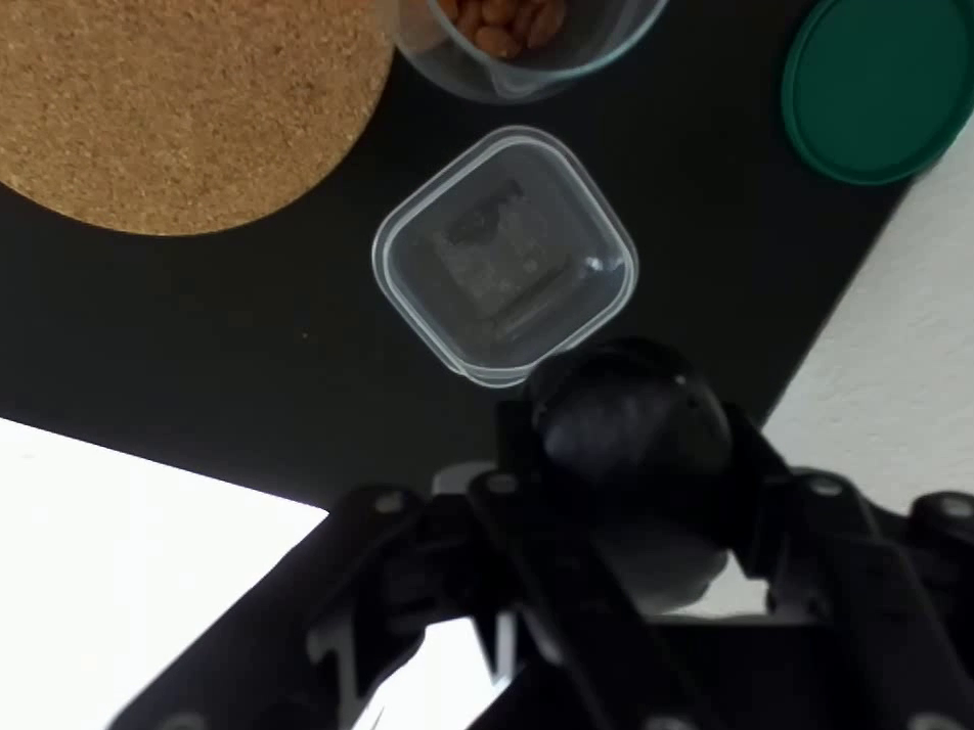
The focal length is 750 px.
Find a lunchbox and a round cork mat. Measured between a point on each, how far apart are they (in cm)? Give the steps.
Lunchbox: at (525, 260), depth ≈ 33.0 cm
Round cork mat: at (146, 113), depth ≈ 28.2 cm
Difference in the image plane ≈ 15.3 cm
Depth difference = 33.0 - 28.2 = 4.8 cm
Straight-line distance = √(difference in the image plane² + depth difference²) = √(15.3² + 4.8²) = 16.0 cm
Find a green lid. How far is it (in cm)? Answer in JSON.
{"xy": [888, 86], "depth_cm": 32.3}
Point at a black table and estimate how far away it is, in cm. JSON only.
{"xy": [127, 317], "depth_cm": 32.0}
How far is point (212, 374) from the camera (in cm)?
33.6
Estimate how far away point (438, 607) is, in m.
0.12
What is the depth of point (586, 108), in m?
0.31
